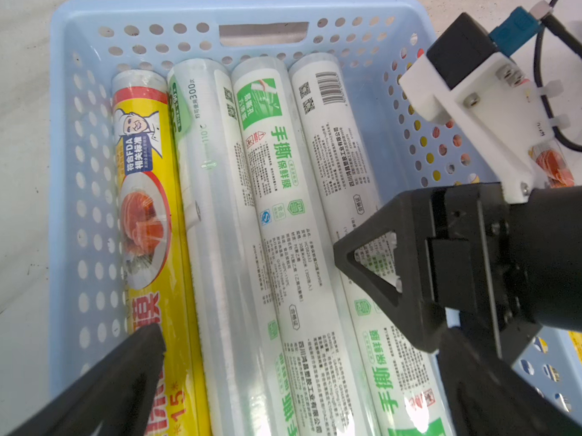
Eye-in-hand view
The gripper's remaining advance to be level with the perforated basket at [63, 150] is 74mm.
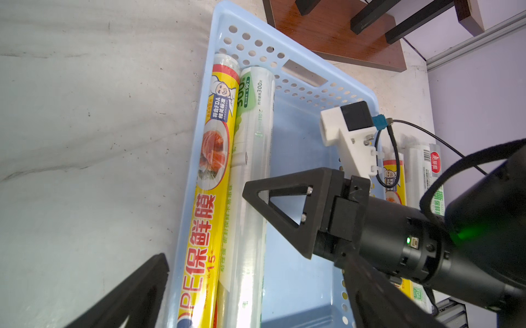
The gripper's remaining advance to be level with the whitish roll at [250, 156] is 119mm.
